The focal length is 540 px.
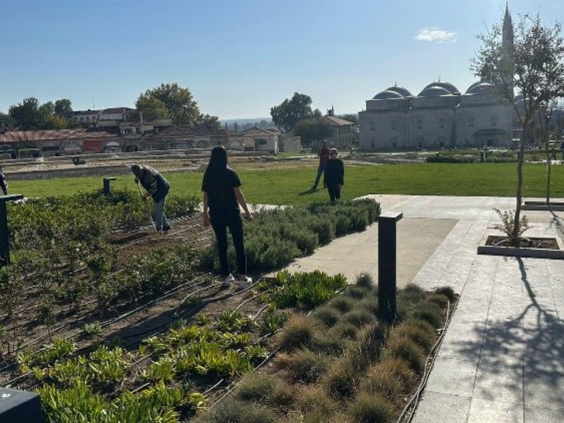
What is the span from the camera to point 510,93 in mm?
8652

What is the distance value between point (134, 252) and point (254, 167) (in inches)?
1166

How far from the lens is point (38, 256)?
22.0 feet

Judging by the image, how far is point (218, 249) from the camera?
679 cm

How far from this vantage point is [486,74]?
897 cm

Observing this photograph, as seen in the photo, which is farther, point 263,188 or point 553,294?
point 263,188

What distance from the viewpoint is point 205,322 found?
5334 mm

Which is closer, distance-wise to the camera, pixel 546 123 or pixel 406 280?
pixel 406 280

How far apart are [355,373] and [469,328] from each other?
62.7 inches

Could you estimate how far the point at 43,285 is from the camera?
5944 millimetres

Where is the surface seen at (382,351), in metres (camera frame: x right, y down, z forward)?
(0.80, 1.12, 4.28)

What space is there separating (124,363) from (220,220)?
8.33 feet

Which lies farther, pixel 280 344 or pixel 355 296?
pixel 355 296

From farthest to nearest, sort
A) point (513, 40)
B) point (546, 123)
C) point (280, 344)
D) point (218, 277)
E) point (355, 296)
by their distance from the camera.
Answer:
1. point (546, 123)
2. point (513, 40)
3. point (218, 277)
4. point (355, 296)
5. point (280, 344)

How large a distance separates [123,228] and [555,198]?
36.2 feet

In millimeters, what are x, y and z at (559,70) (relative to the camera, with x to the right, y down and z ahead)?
(4672, -2374, 8871)

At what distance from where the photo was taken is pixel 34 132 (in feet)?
222

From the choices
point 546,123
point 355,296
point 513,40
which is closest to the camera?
point 355,296

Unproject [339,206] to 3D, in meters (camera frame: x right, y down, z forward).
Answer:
(1.18, -0.10, 11.04)

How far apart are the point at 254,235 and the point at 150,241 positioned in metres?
2.02

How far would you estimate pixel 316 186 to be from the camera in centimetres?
1847

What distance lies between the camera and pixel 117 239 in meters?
9.54

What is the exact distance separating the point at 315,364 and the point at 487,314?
2178 millimetres
